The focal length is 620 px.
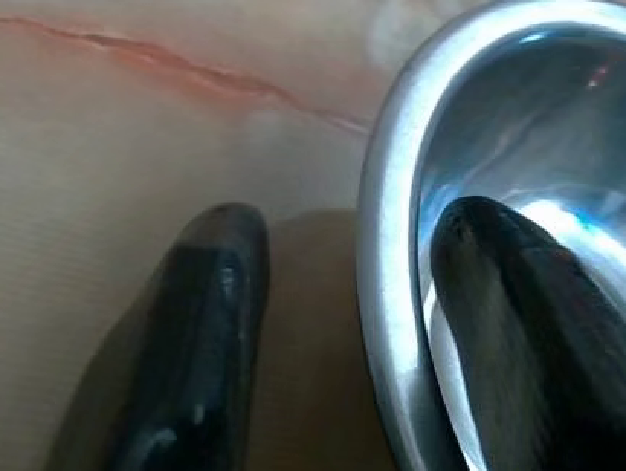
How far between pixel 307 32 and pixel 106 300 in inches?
3.26

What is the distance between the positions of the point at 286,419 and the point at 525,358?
0.036 m

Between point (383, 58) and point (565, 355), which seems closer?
point (565, 355)

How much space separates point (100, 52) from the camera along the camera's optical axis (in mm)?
119

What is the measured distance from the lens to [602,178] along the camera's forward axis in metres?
0.149

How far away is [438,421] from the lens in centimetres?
7.3

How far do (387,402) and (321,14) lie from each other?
0.356 feet

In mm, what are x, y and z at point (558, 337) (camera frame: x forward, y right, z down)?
(66, 25, 10)

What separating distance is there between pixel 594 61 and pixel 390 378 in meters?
0.083

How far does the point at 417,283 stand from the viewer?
0.079m

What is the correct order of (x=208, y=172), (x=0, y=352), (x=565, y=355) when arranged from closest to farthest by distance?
(x=565, y=355) → (x=0, y=352) → (x=208, y=172)

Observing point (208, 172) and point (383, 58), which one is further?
point (383, 58)

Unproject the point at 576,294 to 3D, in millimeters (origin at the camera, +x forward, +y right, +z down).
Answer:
(71, 30, 7)

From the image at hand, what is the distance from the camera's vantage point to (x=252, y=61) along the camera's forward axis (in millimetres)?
136

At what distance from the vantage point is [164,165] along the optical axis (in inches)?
4.51

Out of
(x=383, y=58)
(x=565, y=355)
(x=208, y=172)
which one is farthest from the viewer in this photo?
(x=383, y=58)

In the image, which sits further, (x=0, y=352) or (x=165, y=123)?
(x=165, y=123)

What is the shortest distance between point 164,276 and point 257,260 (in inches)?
0.57

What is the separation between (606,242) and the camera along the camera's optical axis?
0.516 feet

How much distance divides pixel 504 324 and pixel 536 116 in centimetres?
7.1

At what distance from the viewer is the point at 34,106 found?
0.356 feet

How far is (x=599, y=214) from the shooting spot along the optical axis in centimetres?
15.5

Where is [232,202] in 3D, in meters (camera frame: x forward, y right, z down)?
(0.117, -0.015, -0.006)
